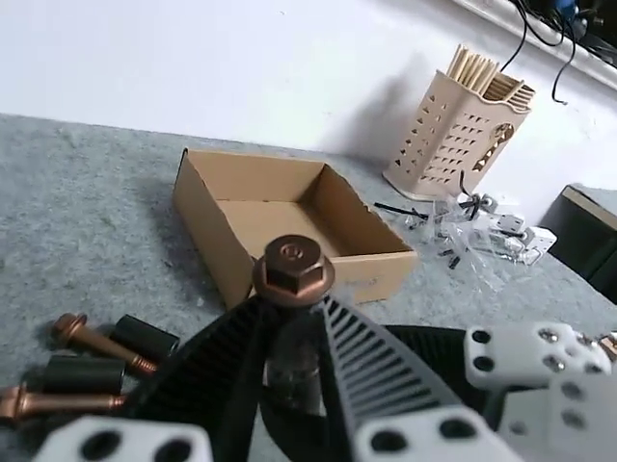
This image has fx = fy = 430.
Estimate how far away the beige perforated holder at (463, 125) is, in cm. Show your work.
True size ≈ 15.2 cm
Edges: (425, 199), (480, 96)
Size in pixels = sqrt((480 - 425)^2 + (199 - 96)^2) = 117 px
Distance = focal length * true size / size in pixels = 430 * 15.2 / 117 = 55.9 cm
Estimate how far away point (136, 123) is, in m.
0.453
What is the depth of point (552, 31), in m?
0.658
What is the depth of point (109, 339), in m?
0.235
